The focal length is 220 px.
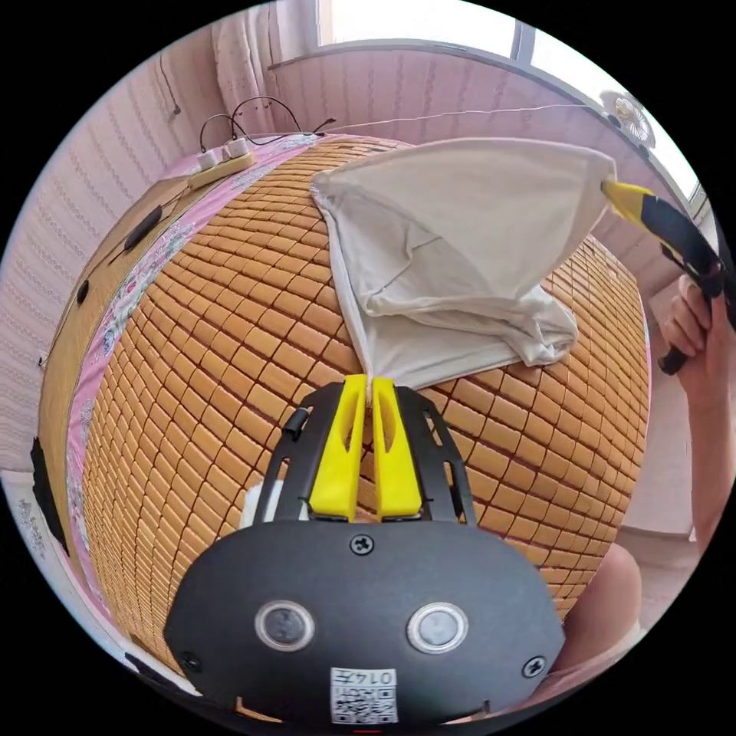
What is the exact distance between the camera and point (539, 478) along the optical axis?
17.7 cm

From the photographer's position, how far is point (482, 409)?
19.8 cm

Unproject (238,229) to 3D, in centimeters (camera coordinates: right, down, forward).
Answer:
(-22.6, -24.6, 27.8)

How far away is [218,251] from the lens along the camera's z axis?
265mm

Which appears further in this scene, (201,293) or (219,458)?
(201,293)

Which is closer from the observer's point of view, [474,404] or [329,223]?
[474,404]

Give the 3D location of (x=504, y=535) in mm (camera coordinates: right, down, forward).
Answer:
(140, 168, 162)

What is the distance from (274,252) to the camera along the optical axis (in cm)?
25.6

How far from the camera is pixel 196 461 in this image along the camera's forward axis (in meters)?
0.189

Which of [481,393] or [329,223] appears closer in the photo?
[481,393]

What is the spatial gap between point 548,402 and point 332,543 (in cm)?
26.3

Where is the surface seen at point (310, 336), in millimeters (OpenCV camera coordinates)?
(-64, -40, 221)

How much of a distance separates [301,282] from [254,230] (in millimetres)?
164

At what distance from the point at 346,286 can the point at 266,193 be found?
32.7cm

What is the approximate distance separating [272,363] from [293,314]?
0.060 m

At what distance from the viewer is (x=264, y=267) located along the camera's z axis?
0.249 m

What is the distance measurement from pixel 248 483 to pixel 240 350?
0.472ft

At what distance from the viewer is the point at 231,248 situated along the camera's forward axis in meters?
0.264

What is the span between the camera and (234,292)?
0.793 feet

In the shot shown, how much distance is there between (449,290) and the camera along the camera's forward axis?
0.223m

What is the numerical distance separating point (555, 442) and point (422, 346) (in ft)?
0.631
